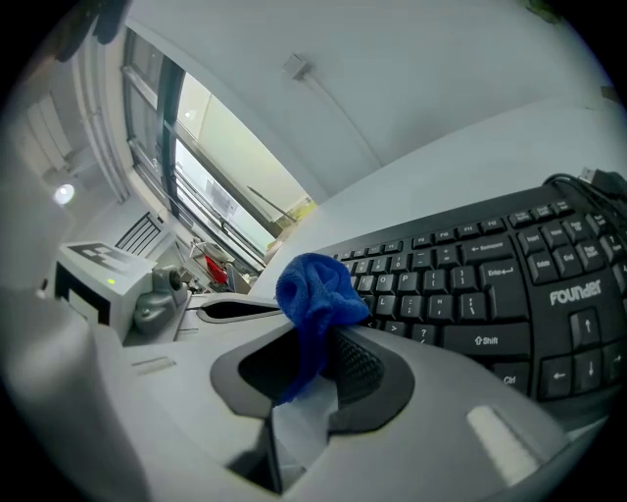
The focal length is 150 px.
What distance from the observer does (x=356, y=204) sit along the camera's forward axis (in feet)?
1.17

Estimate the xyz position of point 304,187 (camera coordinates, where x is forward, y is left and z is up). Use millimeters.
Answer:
(717, 57, 292)

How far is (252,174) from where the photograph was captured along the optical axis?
1207 millimetres

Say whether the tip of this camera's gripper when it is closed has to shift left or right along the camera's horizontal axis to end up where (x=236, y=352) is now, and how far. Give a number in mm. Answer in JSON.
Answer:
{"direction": "left", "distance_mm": 29}

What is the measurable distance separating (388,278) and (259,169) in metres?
1.35

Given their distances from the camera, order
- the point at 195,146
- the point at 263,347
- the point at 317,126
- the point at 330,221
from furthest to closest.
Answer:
the point at 195,146 > the point at 317,126 > the point at 330,221 > the point at 263,347

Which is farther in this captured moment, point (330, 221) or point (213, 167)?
point (213, 167)

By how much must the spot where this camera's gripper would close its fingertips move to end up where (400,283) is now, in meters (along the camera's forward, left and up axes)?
(0.006, -0.078, 0.021)

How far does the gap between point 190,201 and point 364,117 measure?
2.72m

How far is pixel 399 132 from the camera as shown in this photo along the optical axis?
40.9cm

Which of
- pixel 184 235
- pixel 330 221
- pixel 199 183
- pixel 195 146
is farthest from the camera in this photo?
pixel 184 235

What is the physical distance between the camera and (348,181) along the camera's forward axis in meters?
0.63

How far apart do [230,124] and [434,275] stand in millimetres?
1506

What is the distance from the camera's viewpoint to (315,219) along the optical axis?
1.690ft

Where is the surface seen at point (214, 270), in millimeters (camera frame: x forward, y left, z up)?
(2307, 1796, -434)

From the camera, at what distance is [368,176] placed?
0.46 meters

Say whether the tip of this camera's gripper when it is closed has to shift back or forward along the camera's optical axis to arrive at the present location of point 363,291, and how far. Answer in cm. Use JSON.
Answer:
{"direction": "forward", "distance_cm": 2.0}

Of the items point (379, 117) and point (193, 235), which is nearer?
point (379, 117)

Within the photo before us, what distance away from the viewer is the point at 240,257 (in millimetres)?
2644

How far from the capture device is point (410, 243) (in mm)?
120

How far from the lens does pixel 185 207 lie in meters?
2.19

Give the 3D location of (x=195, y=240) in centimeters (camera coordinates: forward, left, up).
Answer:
(245.2, 236.6, 9.7)

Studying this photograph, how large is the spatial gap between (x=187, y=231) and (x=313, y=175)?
368.8 cm

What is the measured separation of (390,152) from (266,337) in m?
0.65

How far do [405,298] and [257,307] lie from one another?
12.9 cm

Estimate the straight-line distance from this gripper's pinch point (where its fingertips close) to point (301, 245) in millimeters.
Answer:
308

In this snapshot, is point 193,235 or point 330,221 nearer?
point 330,221
